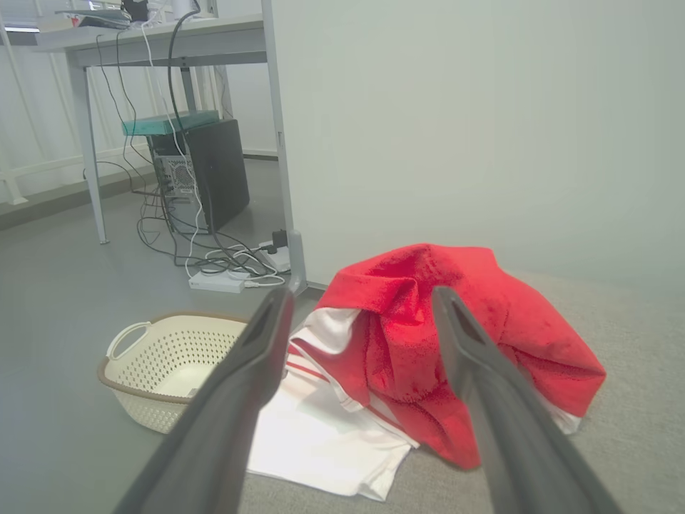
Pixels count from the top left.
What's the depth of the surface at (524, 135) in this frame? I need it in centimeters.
Around 65.9cm.
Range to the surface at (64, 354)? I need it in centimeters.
Around 95.6cm.
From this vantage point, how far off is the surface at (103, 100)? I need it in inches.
Around 84.9in.
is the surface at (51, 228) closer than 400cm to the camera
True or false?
True.
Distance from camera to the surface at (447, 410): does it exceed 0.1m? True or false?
True.
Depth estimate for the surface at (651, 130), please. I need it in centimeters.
Around 56.3cm.
